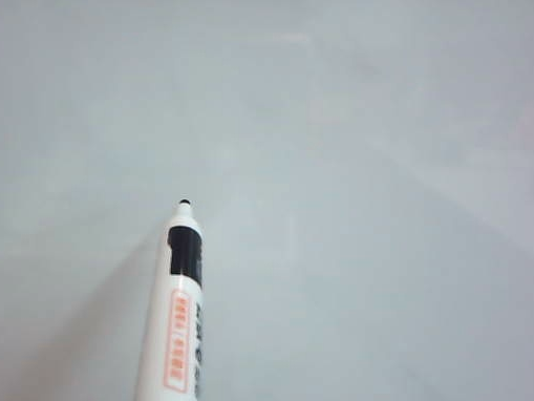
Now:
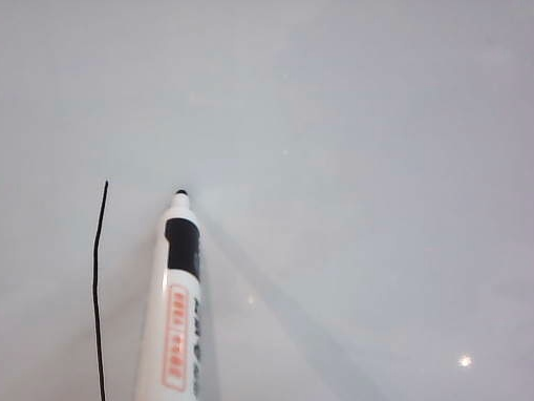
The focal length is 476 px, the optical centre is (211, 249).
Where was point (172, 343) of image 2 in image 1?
moved
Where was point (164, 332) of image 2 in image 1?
moved
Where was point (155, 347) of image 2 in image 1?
moved
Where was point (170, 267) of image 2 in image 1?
moved
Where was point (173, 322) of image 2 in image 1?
moved
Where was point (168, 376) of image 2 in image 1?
moved
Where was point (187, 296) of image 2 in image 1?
moved
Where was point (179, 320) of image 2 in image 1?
moved
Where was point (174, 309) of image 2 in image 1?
moved
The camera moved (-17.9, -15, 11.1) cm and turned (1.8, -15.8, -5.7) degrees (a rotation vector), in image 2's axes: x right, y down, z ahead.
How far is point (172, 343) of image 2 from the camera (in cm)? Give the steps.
Match in image 1: it moved, so can't triangulate
Estimated depth ≈ 11.0 cm
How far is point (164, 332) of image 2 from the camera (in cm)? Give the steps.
Match in image 1: it moved, so can't triangulate
Estimated depth ≈ 11.3 cm
